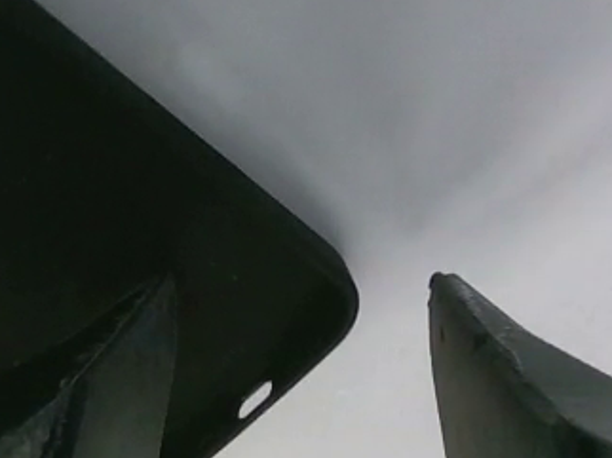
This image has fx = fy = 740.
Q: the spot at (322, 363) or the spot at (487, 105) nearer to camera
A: The spot at (487, 105)
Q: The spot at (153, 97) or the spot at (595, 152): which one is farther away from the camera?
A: The spot at (595, 152)
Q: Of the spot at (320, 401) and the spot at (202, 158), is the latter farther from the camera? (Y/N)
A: N
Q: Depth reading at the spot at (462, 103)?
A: 15.0 centimetres
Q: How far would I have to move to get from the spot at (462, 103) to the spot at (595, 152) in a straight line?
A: 3.5 centimetres
